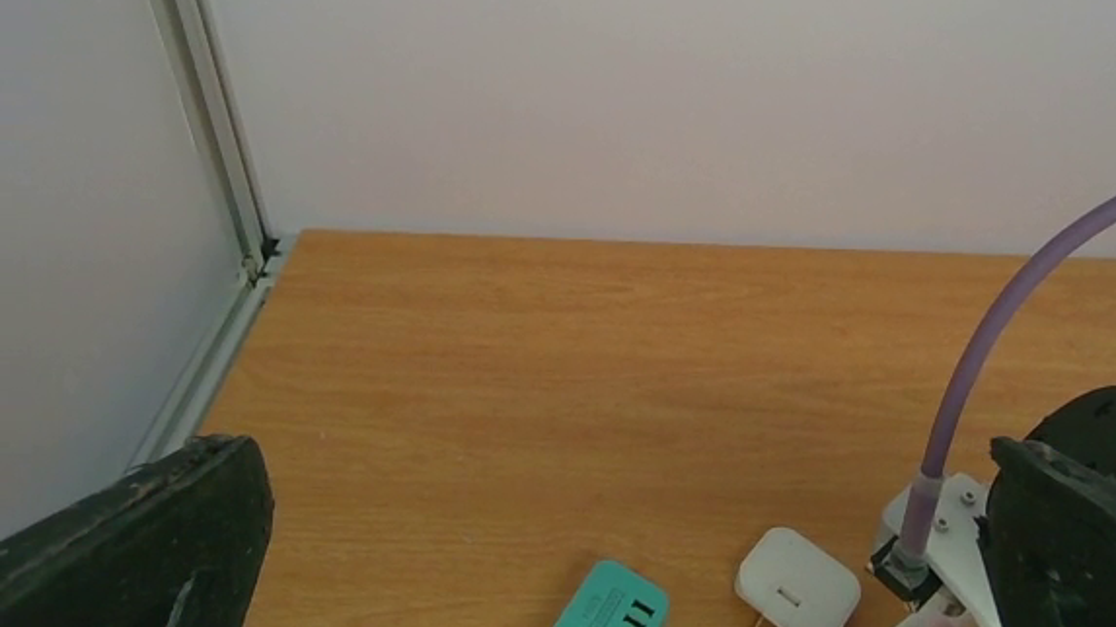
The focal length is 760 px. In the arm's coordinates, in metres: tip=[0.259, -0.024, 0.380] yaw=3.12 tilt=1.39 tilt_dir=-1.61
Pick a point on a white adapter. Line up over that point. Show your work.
White adapter: pixel (799, 589)
Going straight down, the gripper lands: below the image
Error right in the image ≈ 0.129 m
Error up in the image ≈ 0.176 m
Image right, in the arm's axes = (cos(yaw), sin(yaw)) = (cos(3.12), sin(3.12)) = (-1.000, 0.022)
Image up, in the arm's axes = (-sin(yaw), cos(yaw)) = (-0.022, -1.000)
Move = error right · image right + error up · image up = 0.129 · (-1.000, 0.022) + 0.176 · (-0.022, -1.000) = (-0.133, -0.173) m
Target = tip + move = (0.259, -0.024) + (-0.133, -0.173) = (0.126, -0.197) m
Length of the move = √((-0.133)² + (-0.173)²) = 0.218 m
Lined up already (within 0.02 m)? 0.218 ≥ 0.02, so no
